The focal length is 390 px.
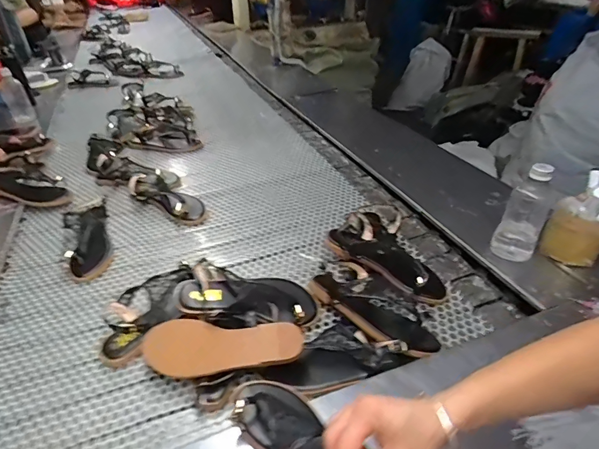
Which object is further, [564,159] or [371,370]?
[564,159]

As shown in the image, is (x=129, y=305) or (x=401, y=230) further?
(x=401, y=230)

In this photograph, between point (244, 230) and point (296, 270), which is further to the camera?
point (244, 230)

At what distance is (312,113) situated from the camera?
4.640ft

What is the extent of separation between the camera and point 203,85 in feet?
5.430

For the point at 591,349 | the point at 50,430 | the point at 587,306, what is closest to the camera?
the point at 591,349

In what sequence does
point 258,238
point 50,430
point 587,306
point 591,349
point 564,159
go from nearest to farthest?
point 591,349
point 50,430
point 587,306
point 258,238
point 564,159

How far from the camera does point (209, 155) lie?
3.822 ft

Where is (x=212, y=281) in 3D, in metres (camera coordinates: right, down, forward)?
(-0.144, 0.092, 0.629)

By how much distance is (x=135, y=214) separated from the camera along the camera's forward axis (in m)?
0.899

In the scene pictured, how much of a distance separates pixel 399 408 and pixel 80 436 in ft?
1.407

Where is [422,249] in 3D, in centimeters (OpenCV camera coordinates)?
(24.7, 5.0, 81.1)

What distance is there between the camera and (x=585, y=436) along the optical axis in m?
0.466

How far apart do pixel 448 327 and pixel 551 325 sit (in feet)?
0.463

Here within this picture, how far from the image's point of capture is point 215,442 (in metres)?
0.467

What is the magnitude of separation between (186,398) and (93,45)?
256.2 cm

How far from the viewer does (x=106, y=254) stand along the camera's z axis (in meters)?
0.780

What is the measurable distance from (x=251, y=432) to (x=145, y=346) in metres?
0.210

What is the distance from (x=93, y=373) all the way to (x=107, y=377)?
2.5 centimetres

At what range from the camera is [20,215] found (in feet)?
2.846

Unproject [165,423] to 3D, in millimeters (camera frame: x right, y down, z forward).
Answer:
(-185, 274, 524)

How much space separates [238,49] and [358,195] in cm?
181.9

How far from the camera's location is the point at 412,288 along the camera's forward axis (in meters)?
0.694
